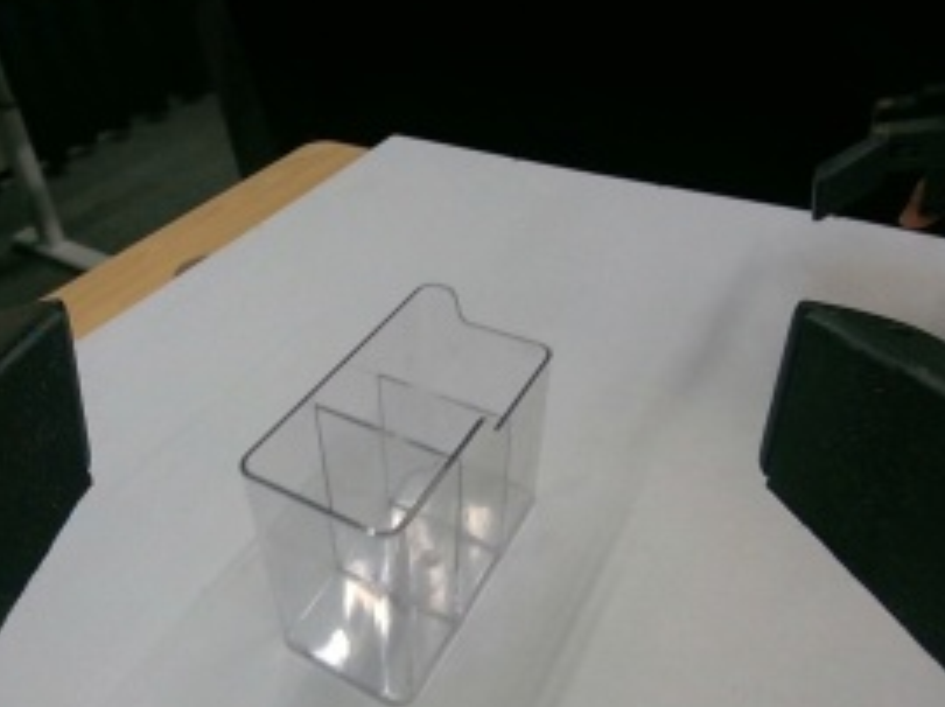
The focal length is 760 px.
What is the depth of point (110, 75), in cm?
248.5
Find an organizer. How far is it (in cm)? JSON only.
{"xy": [390, 474], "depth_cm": 33.5}
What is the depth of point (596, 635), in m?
0.308
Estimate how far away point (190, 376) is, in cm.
45.9
